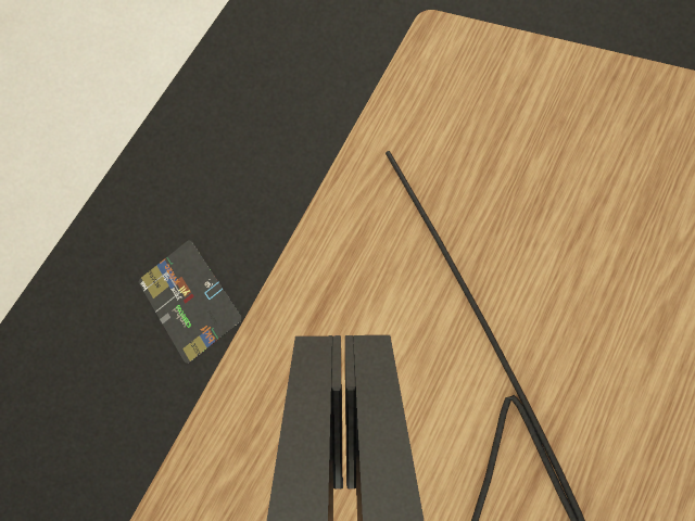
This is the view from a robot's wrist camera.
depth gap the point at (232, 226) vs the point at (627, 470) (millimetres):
117
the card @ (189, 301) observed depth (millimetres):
399
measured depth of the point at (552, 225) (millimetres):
352
